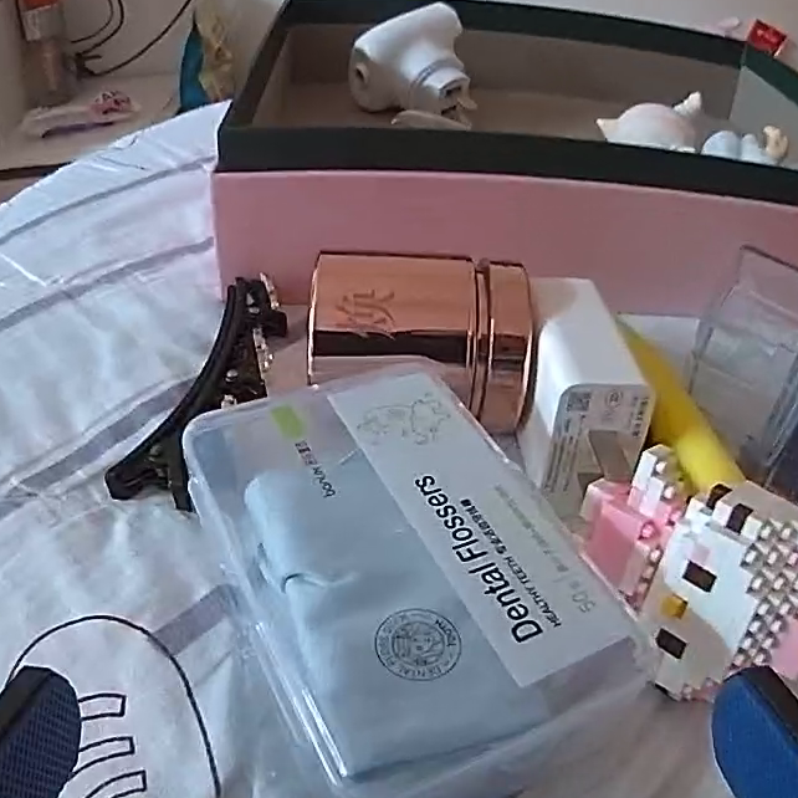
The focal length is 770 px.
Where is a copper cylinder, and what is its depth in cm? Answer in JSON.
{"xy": [458, 315], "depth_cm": 17.5}
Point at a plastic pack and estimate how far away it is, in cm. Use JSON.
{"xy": [438, 640], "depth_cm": 11.8}
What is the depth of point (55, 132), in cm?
108.1
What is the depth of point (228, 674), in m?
0.143
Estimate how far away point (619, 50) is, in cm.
39.3
